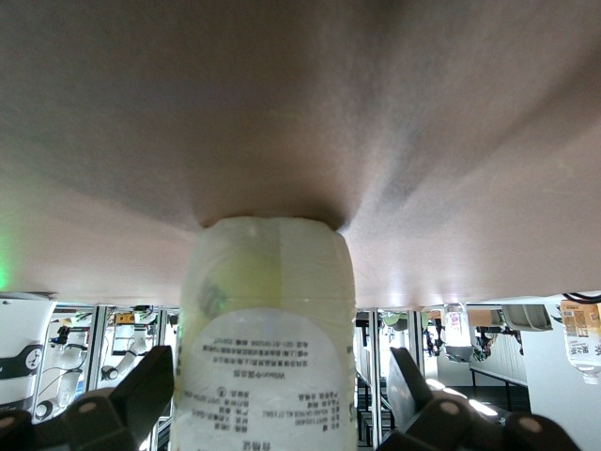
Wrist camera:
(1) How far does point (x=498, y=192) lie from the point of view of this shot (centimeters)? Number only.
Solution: 11.3
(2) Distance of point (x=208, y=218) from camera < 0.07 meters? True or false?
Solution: false
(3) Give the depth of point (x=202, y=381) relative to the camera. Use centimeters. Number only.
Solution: 11.7
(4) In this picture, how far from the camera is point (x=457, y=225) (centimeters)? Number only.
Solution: 15.2
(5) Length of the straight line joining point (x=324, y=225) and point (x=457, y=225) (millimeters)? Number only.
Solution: 58
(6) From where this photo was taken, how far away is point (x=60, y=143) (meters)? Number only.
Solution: 0.082
